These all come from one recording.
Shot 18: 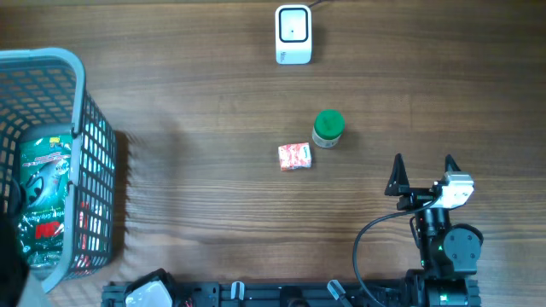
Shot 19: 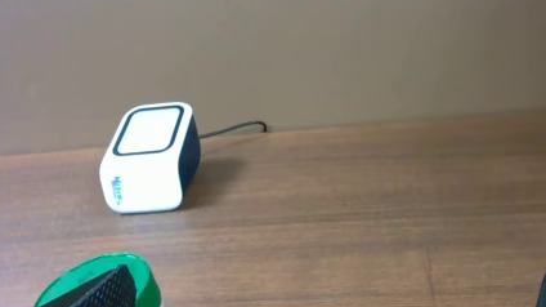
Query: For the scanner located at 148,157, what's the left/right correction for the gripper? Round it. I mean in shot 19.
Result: The lateral move that lines the hand up with the scanner located at 148,157 is 21 centimeters to the left.
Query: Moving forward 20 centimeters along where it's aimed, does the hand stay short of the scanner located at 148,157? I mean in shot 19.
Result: yep
